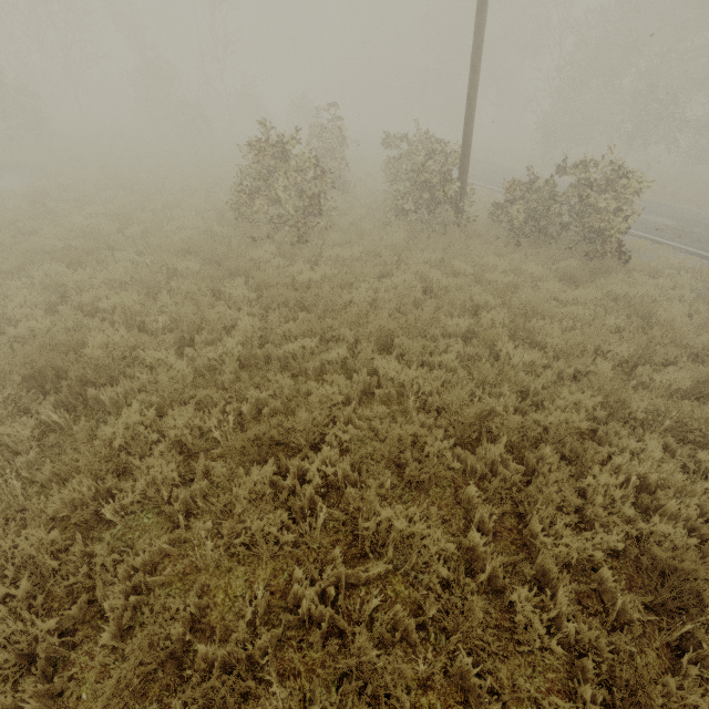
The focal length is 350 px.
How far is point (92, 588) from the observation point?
10.6 ft

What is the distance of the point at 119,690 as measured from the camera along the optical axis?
256 centimetres

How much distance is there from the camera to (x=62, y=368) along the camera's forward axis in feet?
16.4

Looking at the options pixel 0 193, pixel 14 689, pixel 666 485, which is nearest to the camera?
pixel 14 689

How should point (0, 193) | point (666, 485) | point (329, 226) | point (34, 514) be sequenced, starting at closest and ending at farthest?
point (34, 514), point (666, 485), point (329, 226), point (0, 193)

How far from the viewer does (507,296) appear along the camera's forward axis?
24.5ft

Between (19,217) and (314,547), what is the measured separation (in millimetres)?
12050

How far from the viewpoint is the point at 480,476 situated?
446 centimetres

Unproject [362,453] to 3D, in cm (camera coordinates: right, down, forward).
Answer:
(10, 118, 421)

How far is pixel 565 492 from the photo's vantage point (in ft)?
12.7

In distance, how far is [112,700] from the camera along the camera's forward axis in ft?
8.75

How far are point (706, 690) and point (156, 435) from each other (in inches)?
222

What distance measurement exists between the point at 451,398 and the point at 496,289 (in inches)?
143

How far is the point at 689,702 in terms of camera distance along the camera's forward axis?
2479 mm

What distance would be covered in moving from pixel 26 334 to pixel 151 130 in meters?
29.9

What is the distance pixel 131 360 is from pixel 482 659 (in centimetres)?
550

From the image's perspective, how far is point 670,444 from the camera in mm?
4871

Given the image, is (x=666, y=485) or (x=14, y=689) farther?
(x=666, y=485)

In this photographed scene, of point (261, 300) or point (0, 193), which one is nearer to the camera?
point (261, 300)

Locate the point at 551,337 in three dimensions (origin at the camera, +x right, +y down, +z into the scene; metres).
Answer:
(3.71, -0.32, 6.68)

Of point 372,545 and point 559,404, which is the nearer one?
point 372,545
